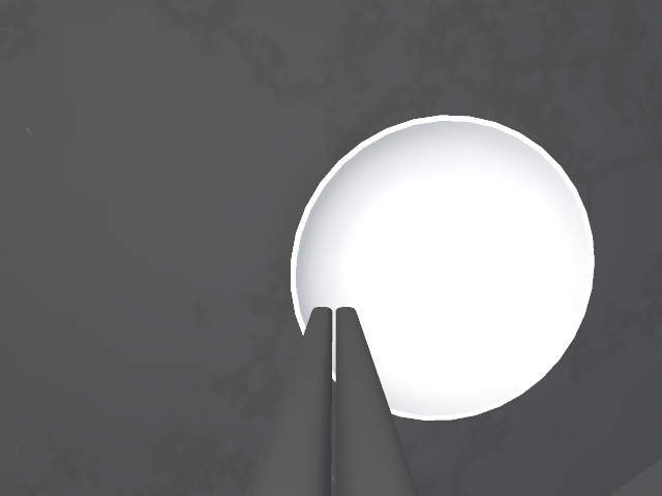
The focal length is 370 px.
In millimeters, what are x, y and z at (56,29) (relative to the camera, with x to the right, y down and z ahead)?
(-173, -137, 231)

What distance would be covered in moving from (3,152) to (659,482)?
1525mm

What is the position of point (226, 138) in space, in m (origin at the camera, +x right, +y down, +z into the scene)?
(-0.070, -0.073, 0.245)

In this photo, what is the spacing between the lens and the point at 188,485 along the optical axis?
27.2 centimetres

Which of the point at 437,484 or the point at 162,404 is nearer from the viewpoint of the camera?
the point at 162,404

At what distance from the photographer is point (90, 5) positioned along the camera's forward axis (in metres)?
0.230

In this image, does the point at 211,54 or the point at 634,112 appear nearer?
the point at 211,54

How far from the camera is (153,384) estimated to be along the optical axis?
0.857ft

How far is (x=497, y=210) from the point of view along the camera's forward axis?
0.820ft

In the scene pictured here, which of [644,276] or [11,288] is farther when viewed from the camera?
[644,276]

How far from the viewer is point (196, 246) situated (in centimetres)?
25.2

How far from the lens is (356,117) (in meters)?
0.248

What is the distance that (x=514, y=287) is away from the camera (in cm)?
25.5

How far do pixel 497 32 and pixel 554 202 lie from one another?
0.399 ft

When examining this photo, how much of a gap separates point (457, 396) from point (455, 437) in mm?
66

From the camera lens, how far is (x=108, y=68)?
0.235 meters

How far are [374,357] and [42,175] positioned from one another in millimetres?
250
